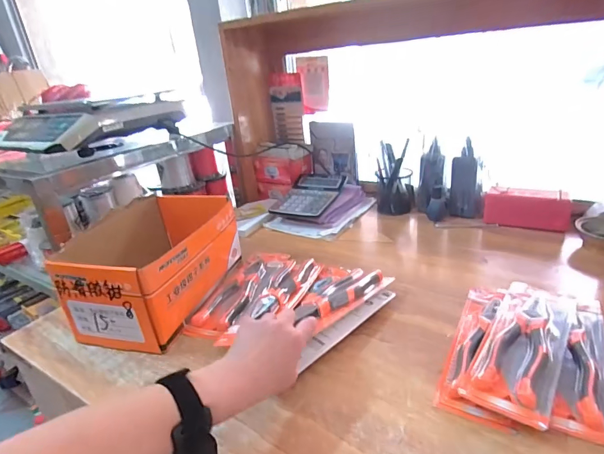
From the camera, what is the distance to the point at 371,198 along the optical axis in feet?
3.37

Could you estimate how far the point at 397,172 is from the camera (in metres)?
0.90

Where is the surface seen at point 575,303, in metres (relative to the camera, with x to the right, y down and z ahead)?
(0.390, 0.109, 0.552)

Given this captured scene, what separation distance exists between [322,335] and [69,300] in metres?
0.37

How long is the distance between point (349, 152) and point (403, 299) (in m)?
0.52

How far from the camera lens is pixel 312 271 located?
0.67 meters

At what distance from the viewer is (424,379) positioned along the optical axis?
467mm

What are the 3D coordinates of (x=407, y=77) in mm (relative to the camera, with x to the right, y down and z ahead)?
(277, -390, 1014)

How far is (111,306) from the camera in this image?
21.10 inches

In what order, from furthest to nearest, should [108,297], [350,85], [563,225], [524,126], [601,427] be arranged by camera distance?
[350,85]
[524,126]
[563,225]
[108,297]
[601,427]

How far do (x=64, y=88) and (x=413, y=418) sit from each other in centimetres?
115.8

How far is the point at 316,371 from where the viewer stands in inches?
19.26

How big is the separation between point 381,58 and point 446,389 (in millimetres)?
856

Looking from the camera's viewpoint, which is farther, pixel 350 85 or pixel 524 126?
pixel 350 85

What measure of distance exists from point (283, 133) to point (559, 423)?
36.48 inches

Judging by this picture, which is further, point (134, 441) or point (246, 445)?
point (246, 445)

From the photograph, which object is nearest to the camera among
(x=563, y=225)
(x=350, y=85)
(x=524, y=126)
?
(x=563, y=225)

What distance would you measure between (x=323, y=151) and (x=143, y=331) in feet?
2.27

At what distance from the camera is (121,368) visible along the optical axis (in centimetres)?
53.7

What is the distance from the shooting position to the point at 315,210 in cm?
88.9

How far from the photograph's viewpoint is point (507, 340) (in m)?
0.47

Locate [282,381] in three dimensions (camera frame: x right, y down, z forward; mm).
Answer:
(-20, 157, 392)

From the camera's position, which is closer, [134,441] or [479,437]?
[134,441]
